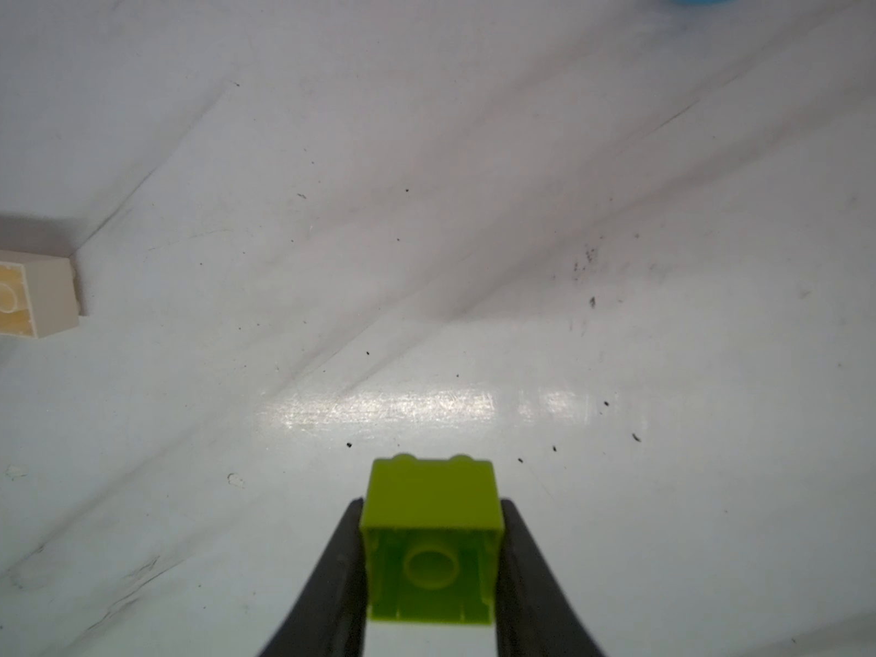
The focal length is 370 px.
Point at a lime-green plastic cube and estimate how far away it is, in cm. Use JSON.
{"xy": [431, 516], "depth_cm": 8.1}
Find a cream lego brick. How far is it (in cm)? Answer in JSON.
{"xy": [8, 293], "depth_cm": 15.8}
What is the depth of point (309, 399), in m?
0.181
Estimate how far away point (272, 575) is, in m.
0.212
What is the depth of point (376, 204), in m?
0.154
